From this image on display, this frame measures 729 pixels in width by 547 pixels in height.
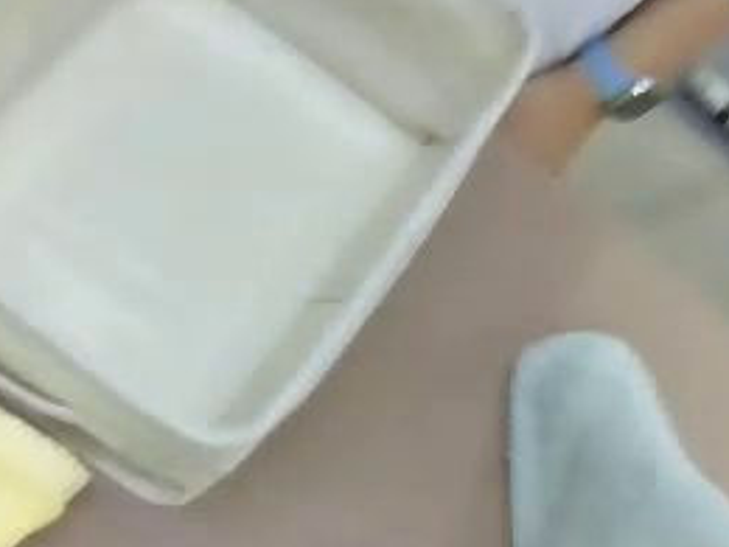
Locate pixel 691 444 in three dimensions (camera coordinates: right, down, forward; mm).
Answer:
(205, 104, 606)

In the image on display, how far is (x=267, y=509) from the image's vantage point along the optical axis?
0.50 metres

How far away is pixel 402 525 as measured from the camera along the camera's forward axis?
20.55 inches

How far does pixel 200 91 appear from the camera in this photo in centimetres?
56.3

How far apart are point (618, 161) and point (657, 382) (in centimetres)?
132.9

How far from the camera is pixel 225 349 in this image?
517 mm

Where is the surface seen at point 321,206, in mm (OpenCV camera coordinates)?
(-24, -38, 565)

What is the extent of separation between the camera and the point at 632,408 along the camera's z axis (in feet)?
1.67

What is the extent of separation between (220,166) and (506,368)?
0.20 m

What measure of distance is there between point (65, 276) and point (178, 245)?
0.06 m

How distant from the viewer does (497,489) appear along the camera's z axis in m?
0.55

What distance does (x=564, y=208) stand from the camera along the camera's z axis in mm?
631

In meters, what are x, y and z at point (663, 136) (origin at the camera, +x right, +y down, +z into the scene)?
(0.591, -0.276, 1.947)

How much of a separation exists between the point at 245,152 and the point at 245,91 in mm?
40

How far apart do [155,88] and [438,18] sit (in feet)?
0.53

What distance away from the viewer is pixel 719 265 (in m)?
1.88

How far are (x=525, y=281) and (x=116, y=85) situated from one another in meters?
0.26

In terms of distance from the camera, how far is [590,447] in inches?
19.65
